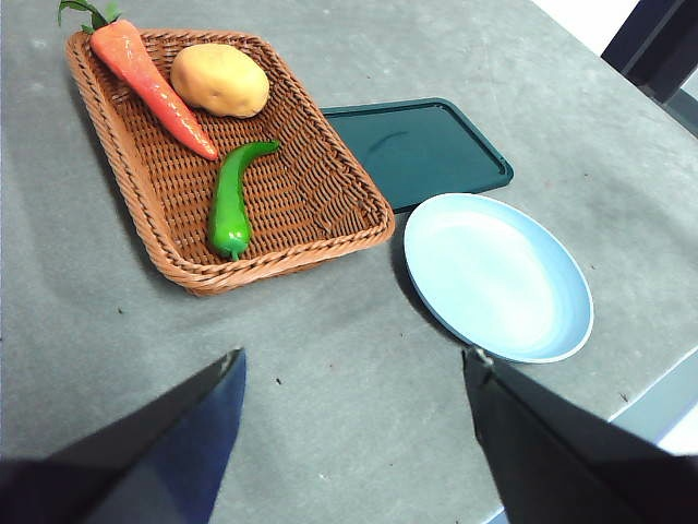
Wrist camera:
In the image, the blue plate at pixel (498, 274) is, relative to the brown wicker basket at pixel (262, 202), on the right.
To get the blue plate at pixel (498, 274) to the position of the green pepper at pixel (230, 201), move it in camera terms 24.4 centimeters to the left, 6.1 centimeters up and 10.9 centimeters back.
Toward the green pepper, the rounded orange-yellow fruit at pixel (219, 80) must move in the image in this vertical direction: down.
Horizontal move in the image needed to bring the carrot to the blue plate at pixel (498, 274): right.
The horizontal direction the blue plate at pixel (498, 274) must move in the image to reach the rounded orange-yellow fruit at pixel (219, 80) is left.
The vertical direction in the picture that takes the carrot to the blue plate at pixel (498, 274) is down.
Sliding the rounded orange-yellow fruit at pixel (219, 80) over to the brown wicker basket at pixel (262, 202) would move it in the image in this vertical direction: down.
